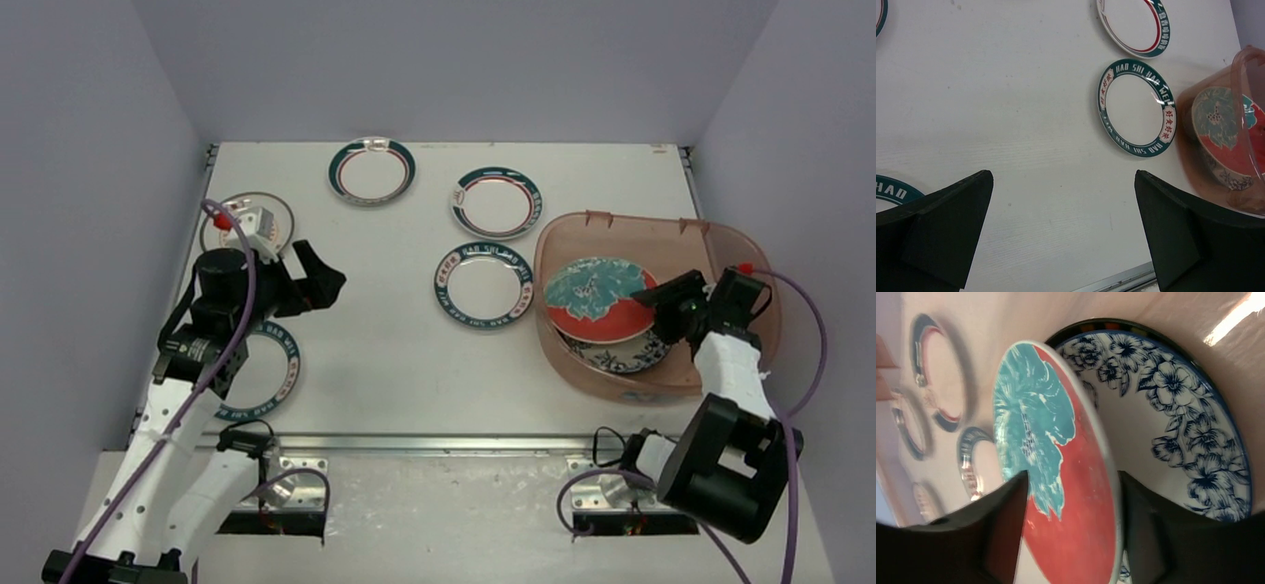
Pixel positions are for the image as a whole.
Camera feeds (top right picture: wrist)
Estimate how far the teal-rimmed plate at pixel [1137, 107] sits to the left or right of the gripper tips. right 13.7 cm
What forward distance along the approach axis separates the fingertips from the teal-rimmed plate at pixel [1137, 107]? 28.5 cm
